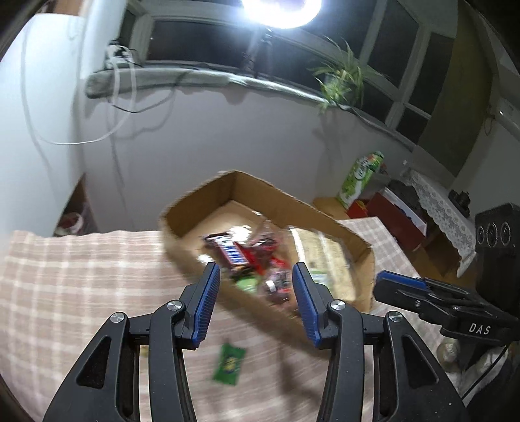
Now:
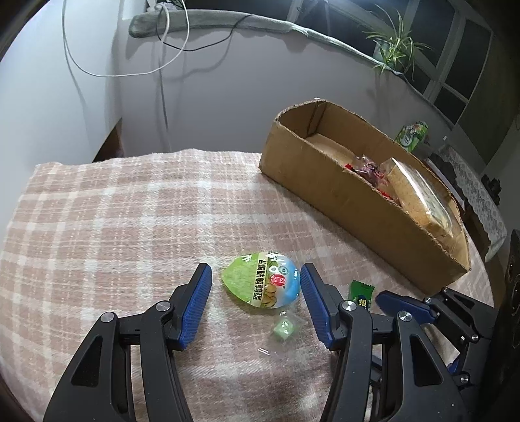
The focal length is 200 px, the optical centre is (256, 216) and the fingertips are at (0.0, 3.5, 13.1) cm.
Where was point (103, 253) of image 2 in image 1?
[63, 309]
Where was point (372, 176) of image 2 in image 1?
[259, 249]
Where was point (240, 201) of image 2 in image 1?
[145, 278]
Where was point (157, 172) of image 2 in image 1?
[93, 252]
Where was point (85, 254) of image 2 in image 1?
[53, 309]
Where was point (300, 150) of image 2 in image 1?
[174, 246]
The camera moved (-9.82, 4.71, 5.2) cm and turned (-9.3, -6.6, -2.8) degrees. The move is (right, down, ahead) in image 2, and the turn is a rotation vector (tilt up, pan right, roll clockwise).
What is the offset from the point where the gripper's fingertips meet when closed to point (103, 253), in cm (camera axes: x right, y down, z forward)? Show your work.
Match in image 1: (63, 309)
Lens distortion: too large to triangulate
Depth ≈ 11.9 cm
Right of the camera ≈ -11.8 cm
Down from the camera ≈ 2.9 cm
Offset = (right, down, depth) - fingertips = (-11.8, 2.9, 11.9) - (0.0, 3.5, 13.1) = (-11.8, -0.6, -1.2) cm
Between the fingers? no
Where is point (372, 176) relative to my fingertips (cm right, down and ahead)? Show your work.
Match in image 1: (259, 249)
Lens distortion: too large to triangulate
Depth ≈ 19.6 cm
Right of the camera ≈ 13.1 cm
Down from the camera ≈ -4.5 cm
Offset = (right, down, depth) - fingertips = (13.1, -4.5, 19.6) - (0.0, 3.5, 13.1) = (13.1, -8.0, 6.5) cm
Between the fingers? no
